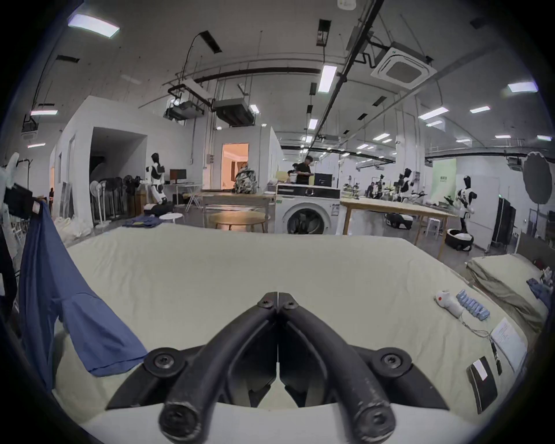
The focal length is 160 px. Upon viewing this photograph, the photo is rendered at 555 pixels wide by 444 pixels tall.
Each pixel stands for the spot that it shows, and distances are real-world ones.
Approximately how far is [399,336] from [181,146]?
6.87 meters

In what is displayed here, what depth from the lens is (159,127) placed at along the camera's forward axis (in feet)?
12.51

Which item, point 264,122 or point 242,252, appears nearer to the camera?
point 242,252

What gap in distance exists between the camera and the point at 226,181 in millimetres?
6725

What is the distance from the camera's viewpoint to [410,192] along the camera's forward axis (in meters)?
3.22

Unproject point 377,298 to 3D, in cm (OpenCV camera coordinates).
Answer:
(30.5, 23.2, 40.6)

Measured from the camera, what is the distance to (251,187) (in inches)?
65.85

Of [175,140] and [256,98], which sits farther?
[256,98]

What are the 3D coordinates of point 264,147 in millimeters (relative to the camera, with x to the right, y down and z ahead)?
(-530, -2936, 6042)

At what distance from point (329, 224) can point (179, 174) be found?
5.42m

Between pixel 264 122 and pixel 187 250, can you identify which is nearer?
pixel 187 250

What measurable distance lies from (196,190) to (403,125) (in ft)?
27.87

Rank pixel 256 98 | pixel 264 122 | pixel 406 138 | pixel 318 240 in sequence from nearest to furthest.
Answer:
pixel 318 240 < pixel 406 138 < pixel 256 98 < pixel 264 122

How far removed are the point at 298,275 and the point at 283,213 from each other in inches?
38.78

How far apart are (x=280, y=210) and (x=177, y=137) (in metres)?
5.72

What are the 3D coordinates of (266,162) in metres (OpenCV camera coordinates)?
(-0.451, -2.368, 6.195)

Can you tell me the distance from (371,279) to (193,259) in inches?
27.11

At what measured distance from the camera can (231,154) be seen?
6.50 m

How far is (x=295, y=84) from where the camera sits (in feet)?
17.42

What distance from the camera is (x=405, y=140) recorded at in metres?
4.59

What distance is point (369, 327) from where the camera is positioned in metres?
0.31

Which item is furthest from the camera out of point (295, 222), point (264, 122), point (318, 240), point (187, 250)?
point (264, 122)

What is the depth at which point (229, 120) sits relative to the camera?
515.4 cm
